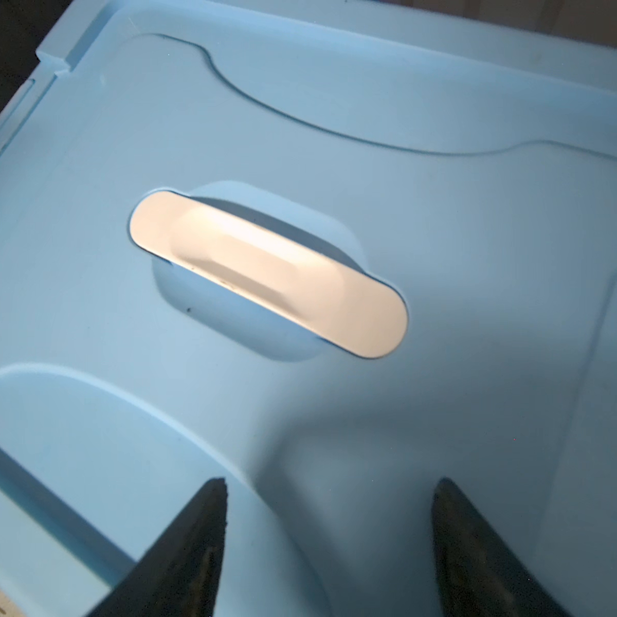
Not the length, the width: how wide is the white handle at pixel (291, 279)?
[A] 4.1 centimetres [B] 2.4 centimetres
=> [B]
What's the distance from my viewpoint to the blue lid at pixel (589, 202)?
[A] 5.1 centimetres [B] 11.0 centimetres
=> [B]
